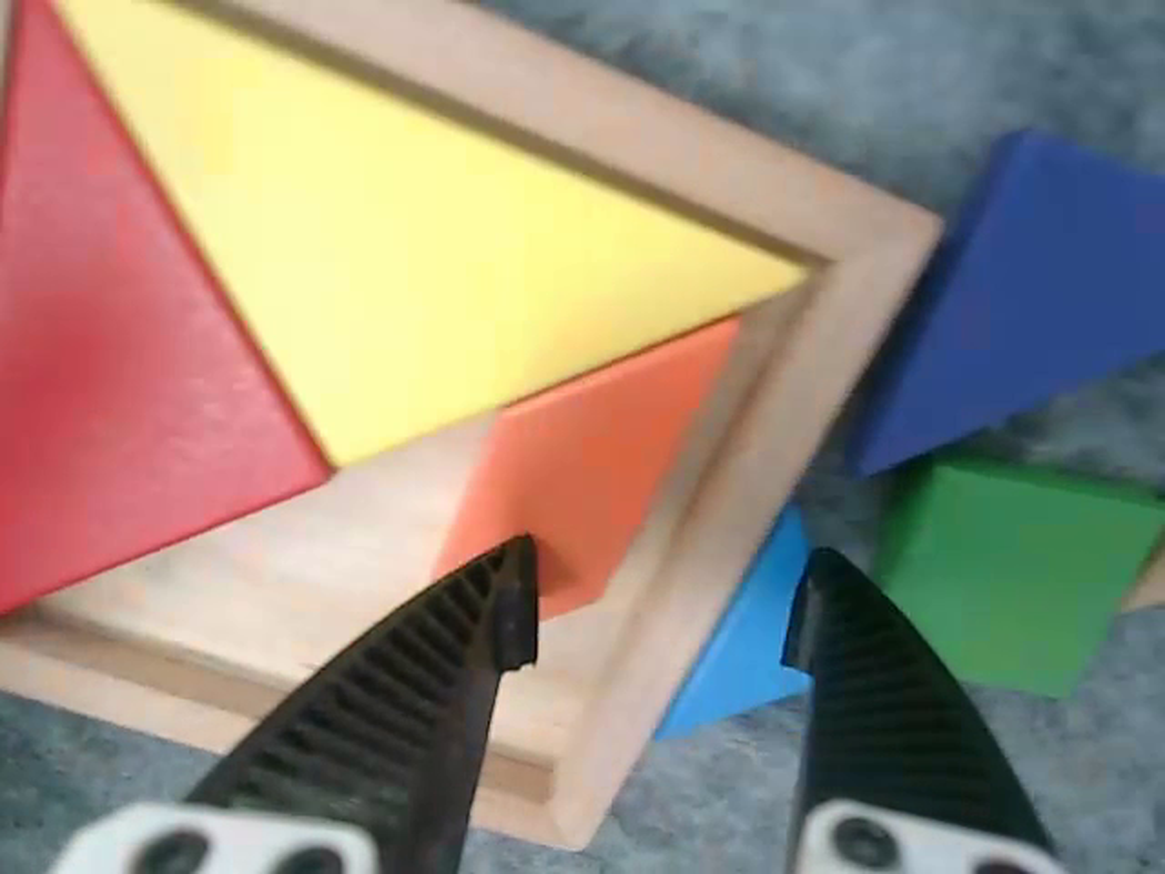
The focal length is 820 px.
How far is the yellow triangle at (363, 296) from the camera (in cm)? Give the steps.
Physical size ≈ 4.7 cm
Opposite edges: (310, 424), (440, 115)
Apparent size = sqrt((440 - 310)^2 + (424 - 115)^2) = 335 px
Distance from the camera = focal length * physical size / apparent size = 820 * 4.7 / 335 = 11.5 cm
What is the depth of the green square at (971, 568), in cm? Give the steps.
Physical size ≈ 3.6 cm
Opposite edges: (882, 550), (1119, 598)
Apparent size = sqrt((1119 - 882)^2 + (598 - 550)^2) = 242 px
Distance from the camera = focal length * physical size / apparent size = 820 * 3.6 / 242 = 12.2 cm
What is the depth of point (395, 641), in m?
0.101
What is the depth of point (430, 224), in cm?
10.8
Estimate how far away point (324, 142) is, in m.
0.105
